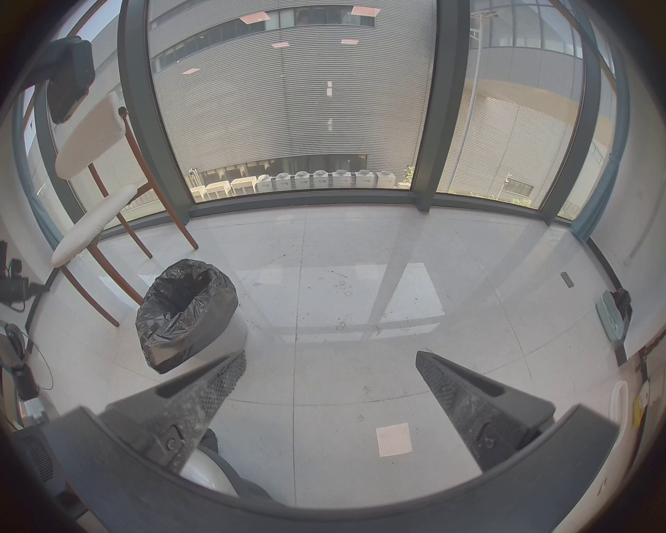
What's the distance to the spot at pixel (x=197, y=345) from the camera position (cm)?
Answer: Somewhere near 30.4 cm.
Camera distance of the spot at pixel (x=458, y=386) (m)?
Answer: 0.055 m or so.
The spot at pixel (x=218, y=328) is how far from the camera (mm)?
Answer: That's 343 mm.
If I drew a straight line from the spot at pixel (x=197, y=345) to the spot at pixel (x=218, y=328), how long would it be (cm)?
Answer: 6.0 cm or so.
